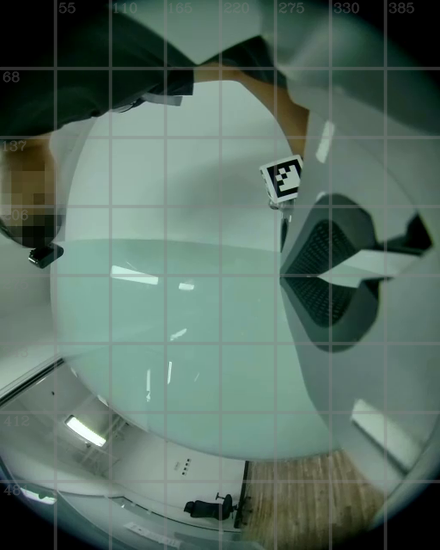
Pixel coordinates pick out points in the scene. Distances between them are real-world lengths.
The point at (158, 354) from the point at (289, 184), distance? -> 22.3 inches
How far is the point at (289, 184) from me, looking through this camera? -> 6.7 inches
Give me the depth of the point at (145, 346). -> 15.1 inches
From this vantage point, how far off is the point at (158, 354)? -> 14.9 inches
